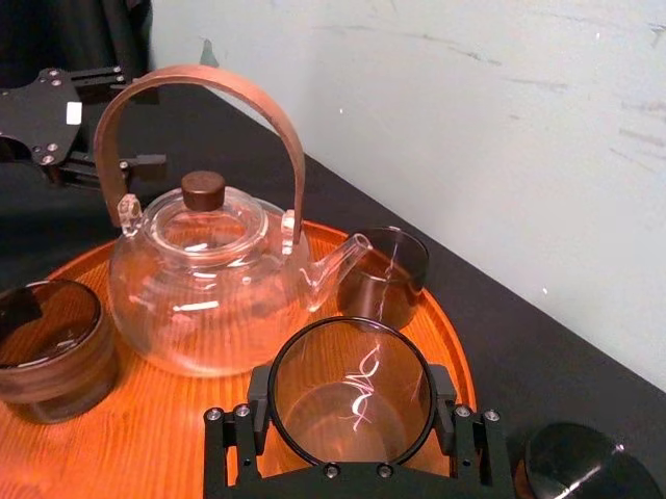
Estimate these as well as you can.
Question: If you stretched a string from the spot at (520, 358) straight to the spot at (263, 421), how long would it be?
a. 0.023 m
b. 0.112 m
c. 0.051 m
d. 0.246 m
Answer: d.

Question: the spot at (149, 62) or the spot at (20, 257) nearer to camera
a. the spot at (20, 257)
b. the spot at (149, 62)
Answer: a.

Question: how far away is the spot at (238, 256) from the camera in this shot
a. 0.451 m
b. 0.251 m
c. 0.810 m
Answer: b.

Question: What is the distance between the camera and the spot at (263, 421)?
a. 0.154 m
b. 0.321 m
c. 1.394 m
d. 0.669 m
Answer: a.

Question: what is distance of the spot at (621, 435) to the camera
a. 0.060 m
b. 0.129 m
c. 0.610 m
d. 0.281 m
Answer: d.

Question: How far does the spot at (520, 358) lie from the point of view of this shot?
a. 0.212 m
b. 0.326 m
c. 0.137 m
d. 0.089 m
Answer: b.

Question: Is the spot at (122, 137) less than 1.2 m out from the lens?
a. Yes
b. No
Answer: a.

